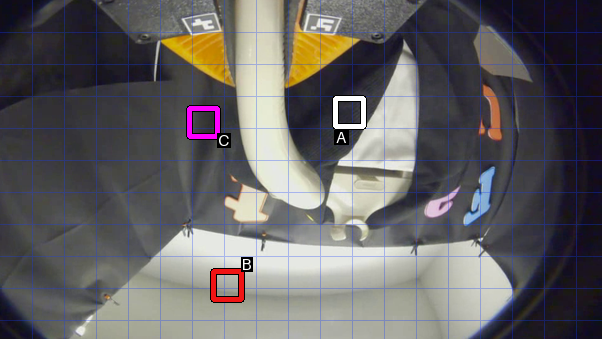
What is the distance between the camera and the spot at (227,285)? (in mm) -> ~1355 mm
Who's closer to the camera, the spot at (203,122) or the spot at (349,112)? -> The spot at (349,112)
